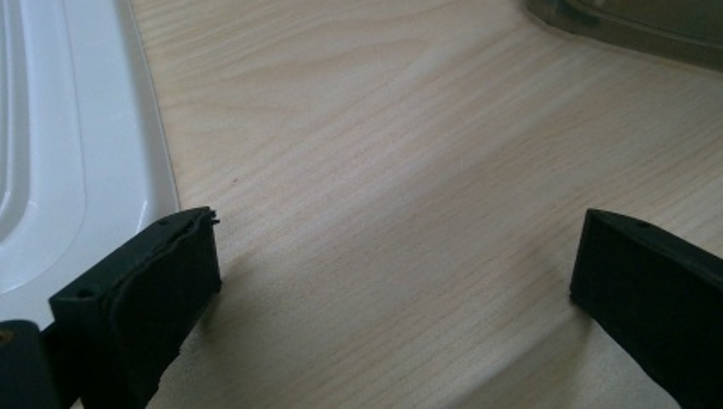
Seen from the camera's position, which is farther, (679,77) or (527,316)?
(679,77)

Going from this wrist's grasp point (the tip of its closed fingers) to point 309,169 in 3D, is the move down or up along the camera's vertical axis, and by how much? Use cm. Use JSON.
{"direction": "up", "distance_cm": 1.8}

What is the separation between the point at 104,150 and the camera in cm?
11.8

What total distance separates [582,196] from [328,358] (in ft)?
0.28

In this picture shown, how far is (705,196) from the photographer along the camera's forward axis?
0.362 feet

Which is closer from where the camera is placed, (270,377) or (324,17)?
(270,377)

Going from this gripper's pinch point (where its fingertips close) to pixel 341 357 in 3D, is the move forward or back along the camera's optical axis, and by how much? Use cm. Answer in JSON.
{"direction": "back", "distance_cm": 2.2}

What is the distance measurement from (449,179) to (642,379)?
0.222 ft

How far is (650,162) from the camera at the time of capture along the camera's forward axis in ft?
0.38

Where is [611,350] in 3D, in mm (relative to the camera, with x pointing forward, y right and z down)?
(92, 62, 36)

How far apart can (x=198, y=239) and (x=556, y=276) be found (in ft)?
0.30

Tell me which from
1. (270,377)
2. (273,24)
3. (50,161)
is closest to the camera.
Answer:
(270,377)

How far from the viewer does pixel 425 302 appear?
0.320 feet

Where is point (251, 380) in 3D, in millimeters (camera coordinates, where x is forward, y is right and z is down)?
(90, -27, 43)

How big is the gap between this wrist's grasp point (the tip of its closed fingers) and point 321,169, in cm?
2.9

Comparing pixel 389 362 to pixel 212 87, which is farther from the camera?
pixel 212 87

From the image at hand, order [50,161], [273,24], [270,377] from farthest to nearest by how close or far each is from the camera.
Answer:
1. [273,24]
2. [50,161]
3. [270,377]

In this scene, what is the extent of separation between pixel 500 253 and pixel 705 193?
67 mm

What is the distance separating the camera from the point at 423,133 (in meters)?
0.12

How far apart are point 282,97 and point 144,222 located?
0.06m

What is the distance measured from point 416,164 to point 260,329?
66 millimetres

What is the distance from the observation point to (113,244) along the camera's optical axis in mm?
100

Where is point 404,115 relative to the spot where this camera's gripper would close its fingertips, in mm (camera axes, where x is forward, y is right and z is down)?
(10, 5, -37)

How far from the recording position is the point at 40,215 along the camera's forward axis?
0.356ft

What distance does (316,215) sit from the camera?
108mm

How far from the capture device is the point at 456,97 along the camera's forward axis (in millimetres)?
127

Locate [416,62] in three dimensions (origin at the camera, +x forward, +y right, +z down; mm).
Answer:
(134, 20, -52)
